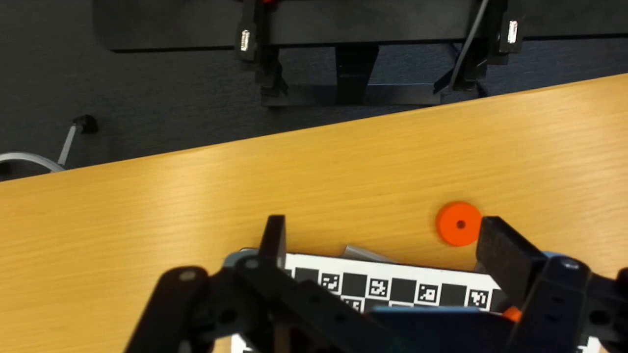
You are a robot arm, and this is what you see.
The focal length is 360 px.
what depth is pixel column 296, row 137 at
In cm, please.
Estimated at 31.3 centimeters.

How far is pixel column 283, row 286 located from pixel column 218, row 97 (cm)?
roughly 140.0 centimeters

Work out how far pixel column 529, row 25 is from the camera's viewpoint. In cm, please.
It's 34.3 centimeters away.

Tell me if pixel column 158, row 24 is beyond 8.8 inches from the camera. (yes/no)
yes

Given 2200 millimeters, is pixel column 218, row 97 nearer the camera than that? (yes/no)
yes

